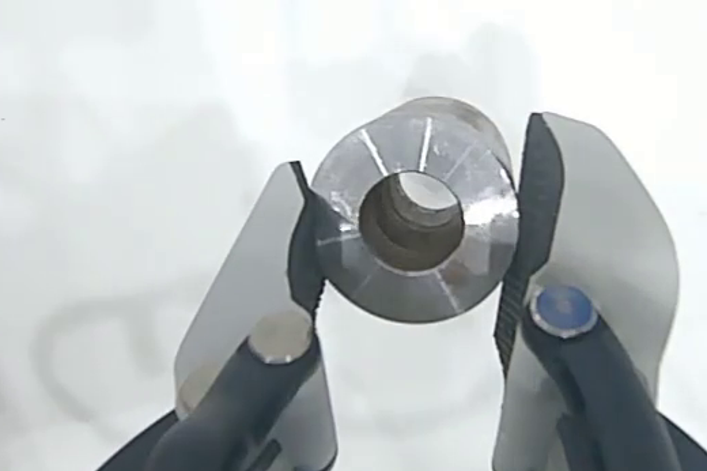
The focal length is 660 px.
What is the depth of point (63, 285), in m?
0.210
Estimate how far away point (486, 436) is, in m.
0.210
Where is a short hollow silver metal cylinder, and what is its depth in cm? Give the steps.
Location: (369, 187)
Edge pixels: (404, 103), (427, 323)
Span in the image = sqrt((427 - 404)**2 + (323 - 103)**2) = 221 px
Actual span ~ 3.9 cm
Depth = focal length * actual span / span in the image = 660 * 3.9 / 221 = 11.6 cm
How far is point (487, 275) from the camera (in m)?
0.117
